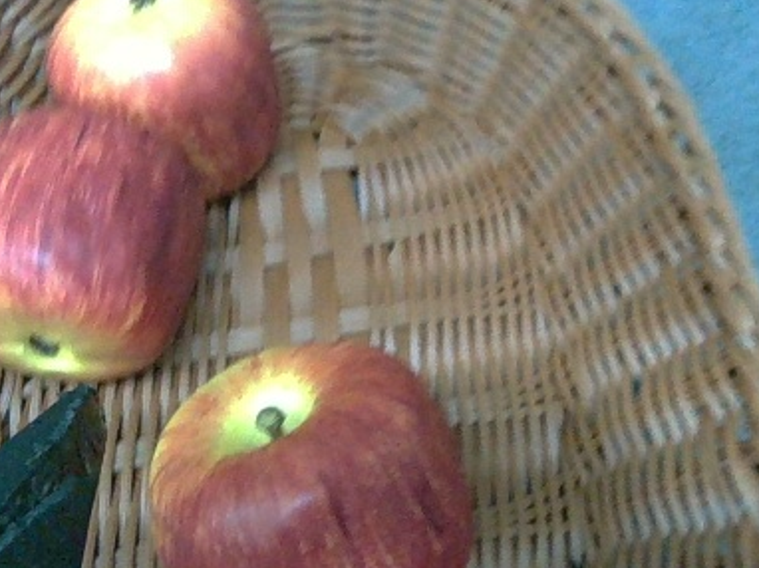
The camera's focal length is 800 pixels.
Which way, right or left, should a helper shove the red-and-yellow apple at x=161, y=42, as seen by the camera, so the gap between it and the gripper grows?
Left
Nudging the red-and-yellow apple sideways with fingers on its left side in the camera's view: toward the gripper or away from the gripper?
Toward the gripper
